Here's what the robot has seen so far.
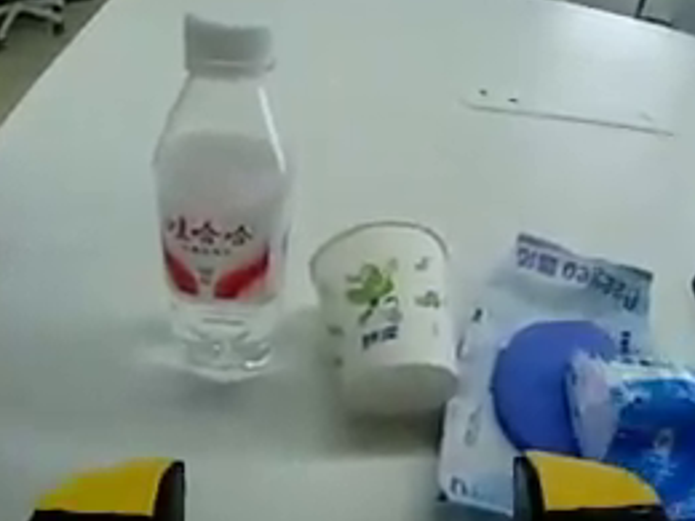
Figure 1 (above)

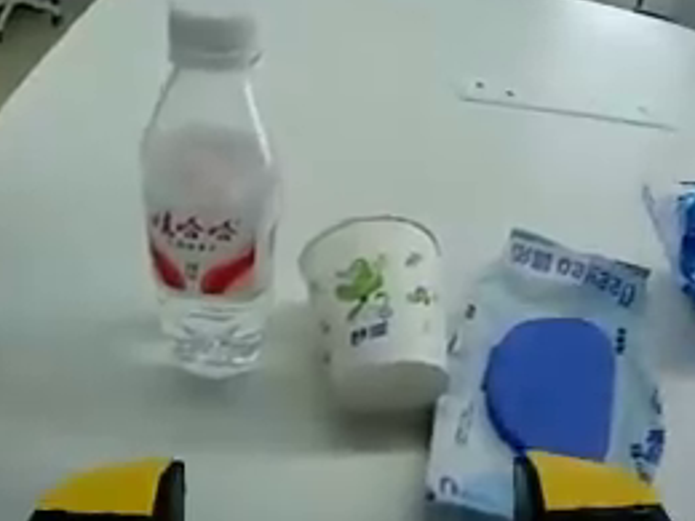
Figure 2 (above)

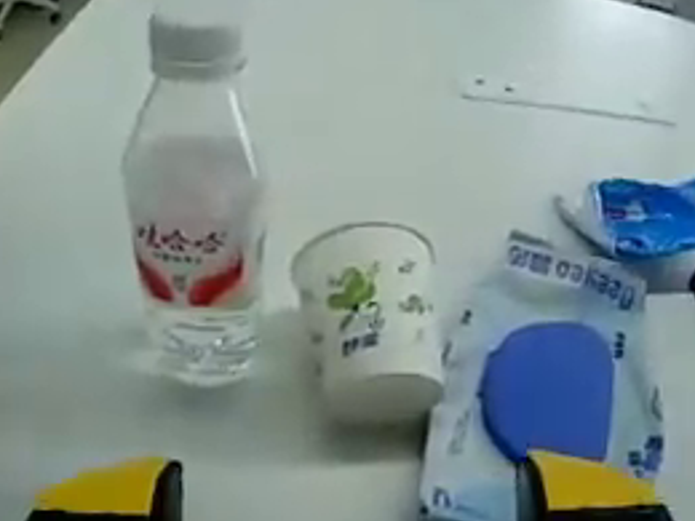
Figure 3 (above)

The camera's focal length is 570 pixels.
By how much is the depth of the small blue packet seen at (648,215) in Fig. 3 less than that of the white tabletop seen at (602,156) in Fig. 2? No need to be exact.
14 cm
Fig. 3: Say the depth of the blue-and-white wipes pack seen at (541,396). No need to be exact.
26 cm
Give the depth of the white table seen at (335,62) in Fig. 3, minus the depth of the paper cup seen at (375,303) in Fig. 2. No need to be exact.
33 cm
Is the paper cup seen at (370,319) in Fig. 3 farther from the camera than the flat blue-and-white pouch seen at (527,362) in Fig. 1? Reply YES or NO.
NO
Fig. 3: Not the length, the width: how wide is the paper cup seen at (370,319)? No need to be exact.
6 cm
